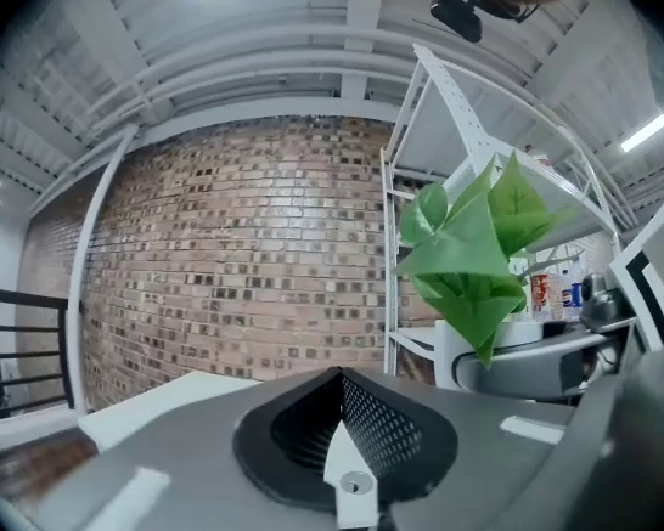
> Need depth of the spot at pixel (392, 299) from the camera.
73.5 cm
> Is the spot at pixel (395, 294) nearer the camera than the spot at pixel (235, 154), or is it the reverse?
The spot at pixel (395, 294)
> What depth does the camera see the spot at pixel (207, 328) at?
74.8 cm
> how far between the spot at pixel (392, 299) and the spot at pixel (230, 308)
72.3 cm
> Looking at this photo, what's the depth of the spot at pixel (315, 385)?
7.9 cm
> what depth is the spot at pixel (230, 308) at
77.3 cm
